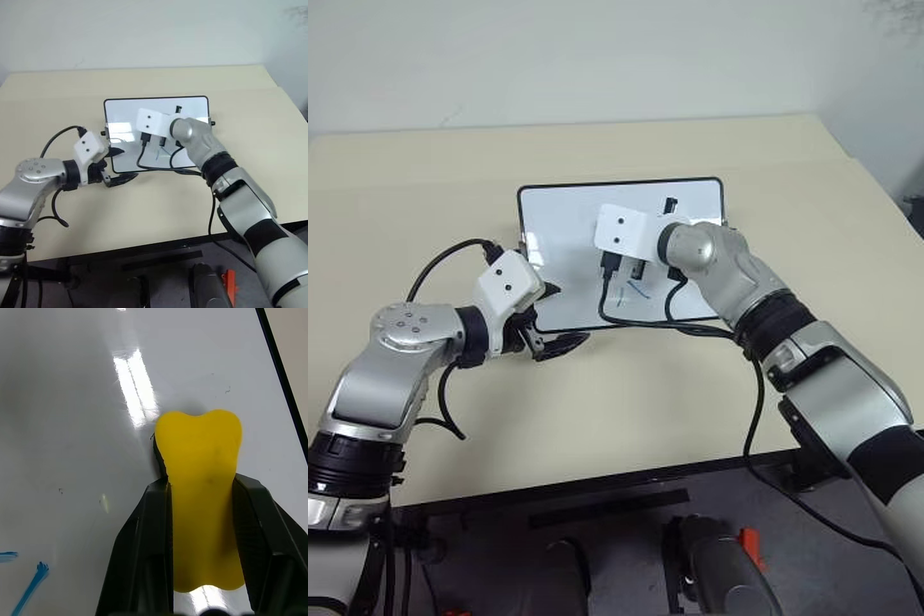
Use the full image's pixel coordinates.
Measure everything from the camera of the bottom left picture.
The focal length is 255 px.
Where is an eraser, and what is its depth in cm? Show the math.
Location: (200, 493)
Edges: (197, 416), (205, 584)
Size in pixels = √((205 − 197)² + (584 − 416)²) = 168 px
Physical size ≈ 6.0 cm
Distance from the camera = focal length × physical size / size in pixels = 255 × 6.0 / 168 = 9.1 cm
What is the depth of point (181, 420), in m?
0.09
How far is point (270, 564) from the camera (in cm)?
6.2
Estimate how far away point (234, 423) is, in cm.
9.3
